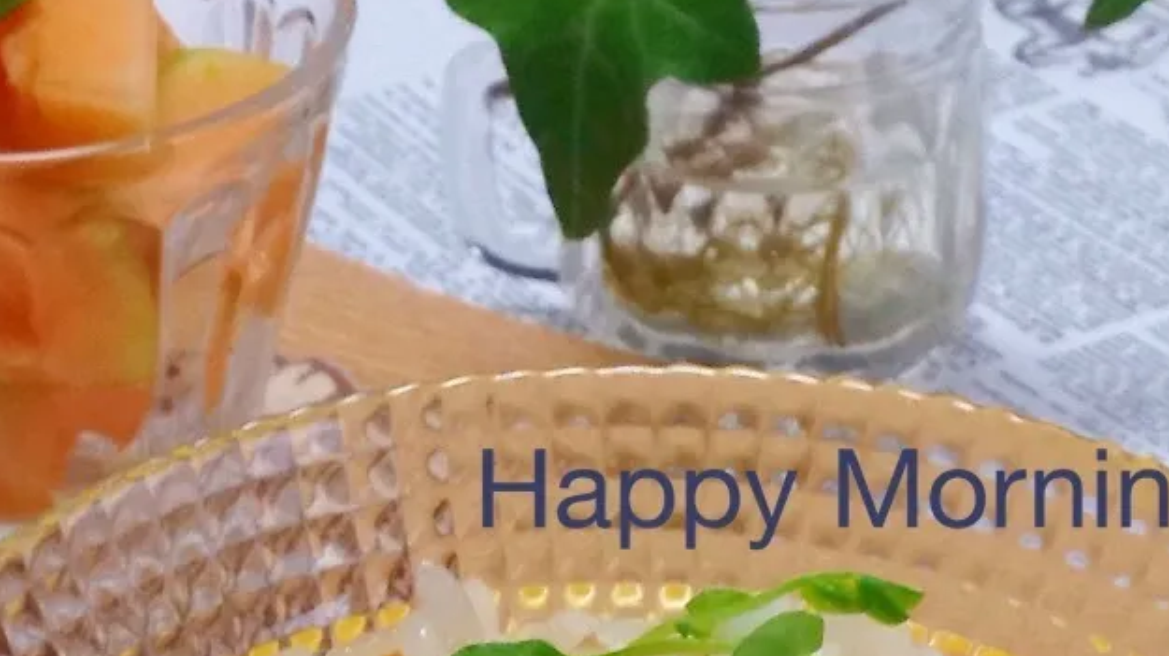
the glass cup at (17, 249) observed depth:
0.395 m
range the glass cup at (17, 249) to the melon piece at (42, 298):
0.008 m
